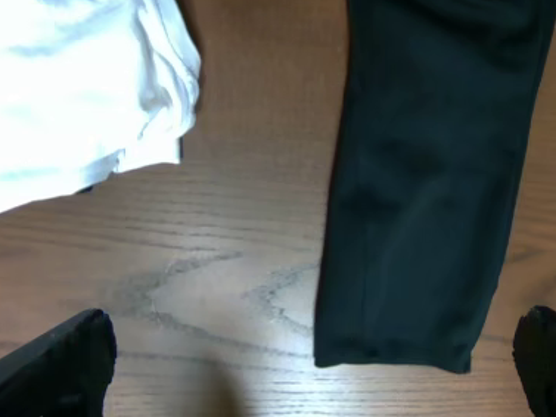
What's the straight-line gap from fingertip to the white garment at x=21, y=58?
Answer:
8.8 inches away.
